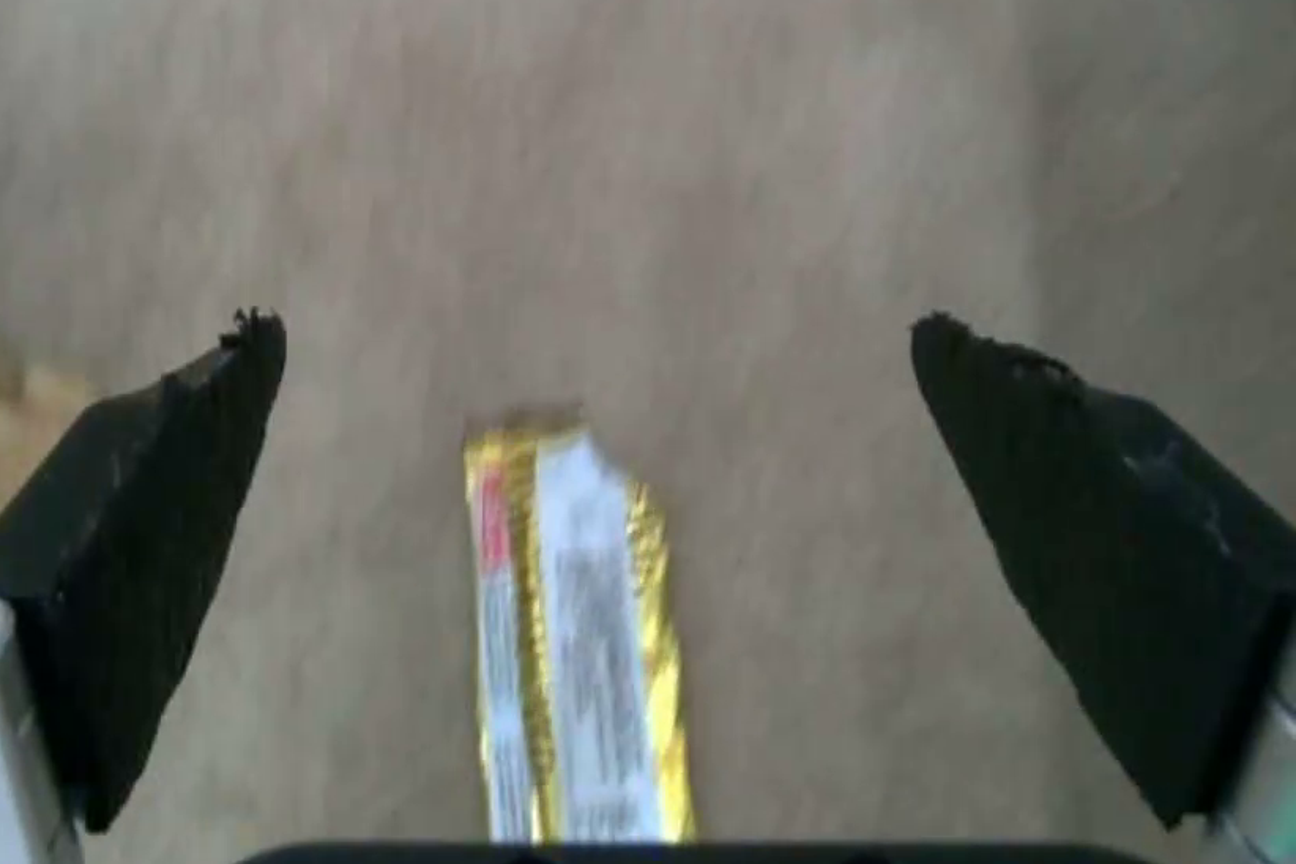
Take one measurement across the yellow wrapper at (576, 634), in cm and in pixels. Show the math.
Actual span ≈ 6.8 cm
Endpoints: (478, 643), (671, 626)
Span in the image = √((671 − 478)² + (643 − 626)²) = 194 px
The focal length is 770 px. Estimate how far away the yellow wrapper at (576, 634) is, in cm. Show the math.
Depth = focal length × actual span / span in the image = 770 × 6.8 / 194 = 27.0 cm
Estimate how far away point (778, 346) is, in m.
0.30
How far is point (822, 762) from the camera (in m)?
0.26
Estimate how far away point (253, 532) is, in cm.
31.1
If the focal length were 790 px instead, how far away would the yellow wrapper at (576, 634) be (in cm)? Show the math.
Depth = focal length × actual span / span in the image = 790 × 6.8 / 194 = 27.7 cm
